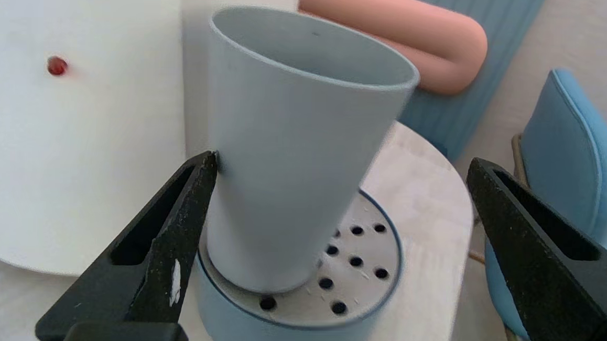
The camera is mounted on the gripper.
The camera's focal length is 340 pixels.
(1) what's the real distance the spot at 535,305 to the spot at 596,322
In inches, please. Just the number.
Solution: 0.7
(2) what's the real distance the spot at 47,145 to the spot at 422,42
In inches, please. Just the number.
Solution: 41.6
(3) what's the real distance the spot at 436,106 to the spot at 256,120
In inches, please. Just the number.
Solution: 46.8
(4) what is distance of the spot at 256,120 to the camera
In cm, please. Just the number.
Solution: 10.9
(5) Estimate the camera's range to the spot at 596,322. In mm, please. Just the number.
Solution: 62
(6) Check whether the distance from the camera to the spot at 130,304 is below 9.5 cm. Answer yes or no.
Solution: Yes.
